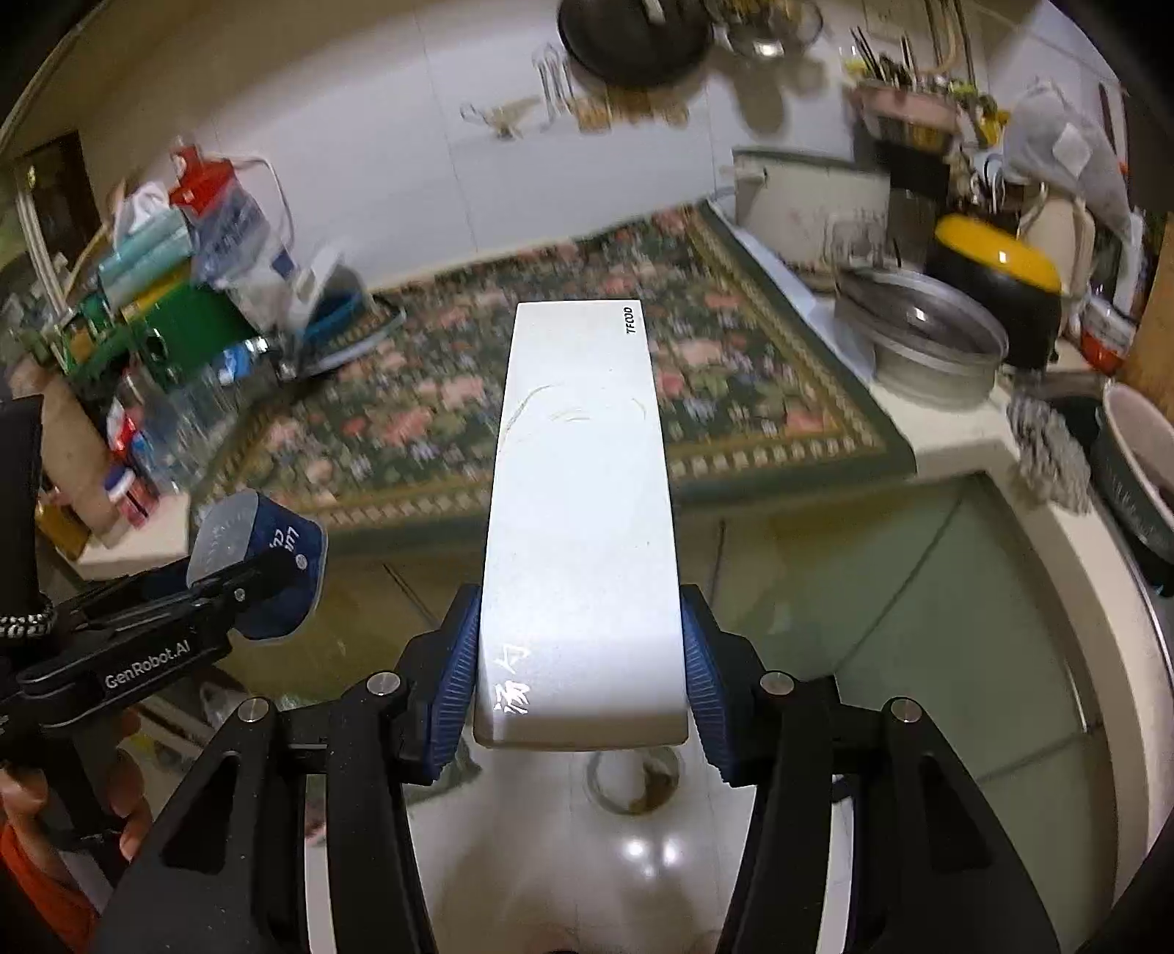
How much is the width of the long white box?
Answer: Close to 5.1 centimetres.
